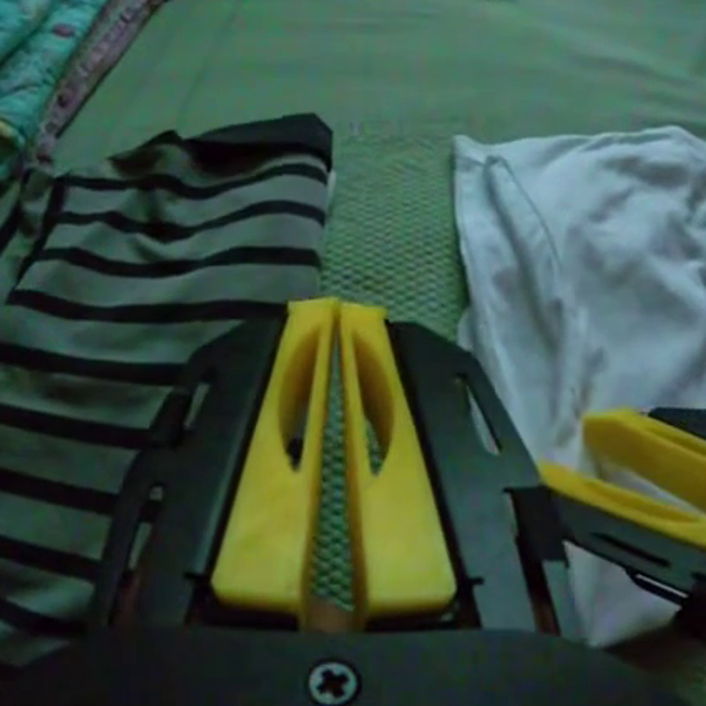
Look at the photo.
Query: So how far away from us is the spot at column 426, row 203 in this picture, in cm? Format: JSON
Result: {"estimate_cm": 30.2}
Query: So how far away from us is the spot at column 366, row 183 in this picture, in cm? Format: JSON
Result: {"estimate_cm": 31.3}
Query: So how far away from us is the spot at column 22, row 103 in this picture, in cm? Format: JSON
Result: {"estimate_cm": 29.1}
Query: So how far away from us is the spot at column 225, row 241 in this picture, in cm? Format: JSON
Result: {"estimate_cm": 24.6}
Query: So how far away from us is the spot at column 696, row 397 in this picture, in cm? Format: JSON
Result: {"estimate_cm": 24.1}
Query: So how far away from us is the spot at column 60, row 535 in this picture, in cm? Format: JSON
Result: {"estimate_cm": 18.9}
